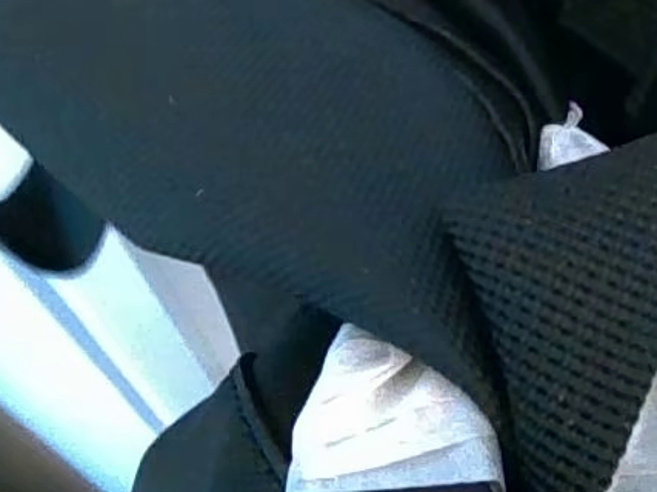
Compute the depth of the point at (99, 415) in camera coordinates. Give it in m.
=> 0.702 meters
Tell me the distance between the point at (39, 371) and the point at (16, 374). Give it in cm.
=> 1.6 centimeters
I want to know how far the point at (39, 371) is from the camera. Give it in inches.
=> 25.1 inches
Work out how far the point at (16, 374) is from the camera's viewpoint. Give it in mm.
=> 643 millimeters
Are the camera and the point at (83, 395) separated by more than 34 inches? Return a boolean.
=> false
